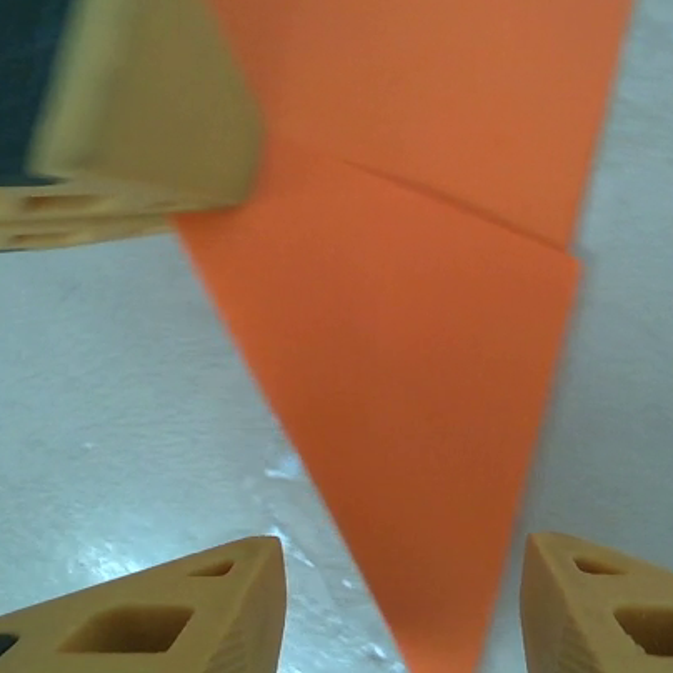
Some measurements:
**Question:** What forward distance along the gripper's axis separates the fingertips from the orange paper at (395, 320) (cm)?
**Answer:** 5.6 cm

